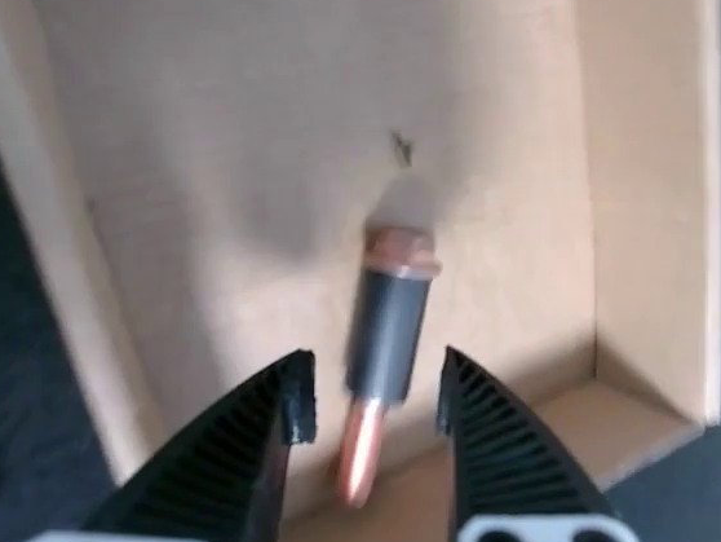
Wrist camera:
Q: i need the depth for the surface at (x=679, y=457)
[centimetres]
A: Approximately 25.8 centimetres
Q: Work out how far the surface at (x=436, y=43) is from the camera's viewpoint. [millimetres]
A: Approximately 160 millimetres
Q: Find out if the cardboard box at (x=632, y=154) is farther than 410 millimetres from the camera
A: Nope
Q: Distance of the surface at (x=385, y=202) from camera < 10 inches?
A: Yep
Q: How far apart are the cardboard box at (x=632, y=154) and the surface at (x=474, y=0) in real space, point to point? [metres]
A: Approximately 0.070 metres
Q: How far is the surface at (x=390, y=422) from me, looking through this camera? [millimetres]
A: Approximately 186 millimetres
